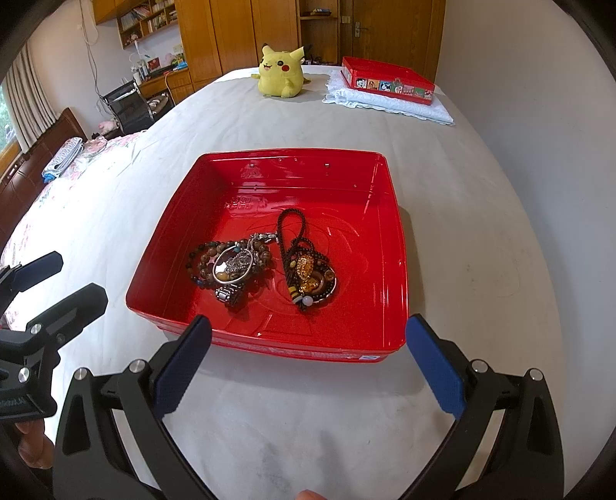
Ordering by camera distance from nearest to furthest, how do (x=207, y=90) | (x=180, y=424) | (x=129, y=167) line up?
1. (x=180, y=424)
2. (x=129, y=167)
3. (x=207, y=90)

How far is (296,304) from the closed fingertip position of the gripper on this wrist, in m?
0.11

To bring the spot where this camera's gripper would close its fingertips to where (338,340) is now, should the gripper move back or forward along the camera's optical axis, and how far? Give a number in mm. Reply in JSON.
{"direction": "forward", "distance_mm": 85}

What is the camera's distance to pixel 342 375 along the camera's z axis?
194 millimetres

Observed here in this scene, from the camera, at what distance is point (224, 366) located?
0.20 metres

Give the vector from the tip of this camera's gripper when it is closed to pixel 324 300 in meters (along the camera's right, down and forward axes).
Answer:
(0.014, 0.013, 0.108)

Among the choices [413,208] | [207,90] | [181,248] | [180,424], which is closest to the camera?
[180,424]

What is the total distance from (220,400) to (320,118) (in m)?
0.53

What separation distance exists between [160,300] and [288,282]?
0.475 feet

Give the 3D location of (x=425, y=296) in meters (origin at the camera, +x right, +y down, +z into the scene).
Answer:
(0.126, 0.049, 0.233)

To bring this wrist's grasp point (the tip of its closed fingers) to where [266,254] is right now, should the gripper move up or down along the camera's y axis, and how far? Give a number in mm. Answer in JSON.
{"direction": "up", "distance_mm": 34}

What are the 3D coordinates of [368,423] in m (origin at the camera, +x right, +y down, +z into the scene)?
(0.053, 0.154, 0.166)

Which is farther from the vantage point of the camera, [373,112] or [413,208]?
[373,112]

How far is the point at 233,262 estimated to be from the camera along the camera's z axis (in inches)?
9.60

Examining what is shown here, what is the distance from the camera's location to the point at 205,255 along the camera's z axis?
256mm

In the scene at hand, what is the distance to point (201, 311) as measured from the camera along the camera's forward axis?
0.768 ft

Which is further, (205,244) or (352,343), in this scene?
(205,244)

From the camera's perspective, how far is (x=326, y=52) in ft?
5.18

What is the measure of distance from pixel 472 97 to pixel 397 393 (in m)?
1.92

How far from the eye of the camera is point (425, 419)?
0.529 ft

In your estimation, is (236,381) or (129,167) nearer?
(236,381)

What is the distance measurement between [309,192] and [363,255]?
0.382 ft

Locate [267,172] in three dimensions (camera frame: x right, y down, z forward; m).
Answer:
(-0.056, -0.108, 0.305)

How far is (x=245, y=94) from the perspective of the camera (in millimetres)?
587

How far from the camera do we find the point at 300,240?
0.900 ft

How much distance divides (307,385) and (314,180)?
0.812 feet

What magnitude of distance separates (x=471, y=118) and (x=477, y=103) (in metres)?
0.14
